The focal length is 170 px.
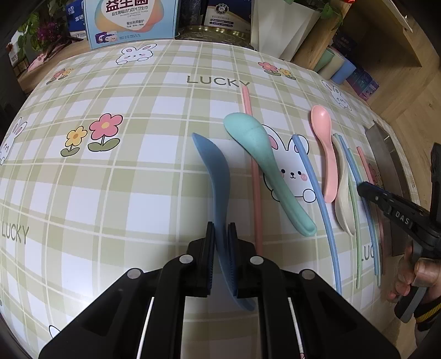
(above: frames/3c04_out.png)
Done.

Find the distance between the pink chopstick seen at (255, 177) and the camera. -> 158mm
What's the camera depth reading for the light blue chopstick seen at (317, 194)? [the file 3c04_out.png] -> 164mm
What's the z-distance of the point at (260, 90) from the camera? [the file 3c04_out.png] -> 221mm
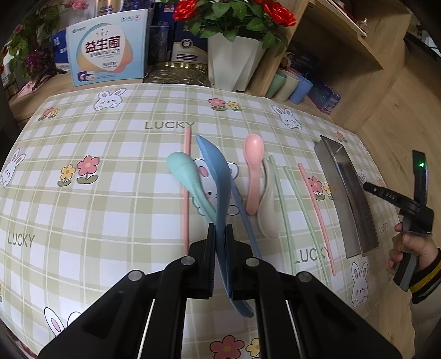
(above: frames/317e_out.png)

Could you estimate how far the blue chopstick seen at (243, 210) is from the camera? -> 233mm
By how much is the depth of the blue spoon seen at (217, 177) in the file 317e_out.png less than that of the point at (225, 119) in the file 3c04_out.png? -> 38mm
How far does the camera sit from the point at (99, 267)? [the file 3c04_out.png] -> 99mm
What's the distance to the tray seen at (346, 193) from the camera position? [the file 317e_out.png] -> 264mm
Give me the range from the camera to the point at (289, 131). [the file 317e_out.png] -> 392mm
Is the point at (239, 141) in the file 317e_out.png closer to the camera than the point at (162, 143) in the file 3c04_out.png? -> no
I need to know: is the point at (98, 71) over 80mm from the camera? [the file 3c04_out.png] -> yes
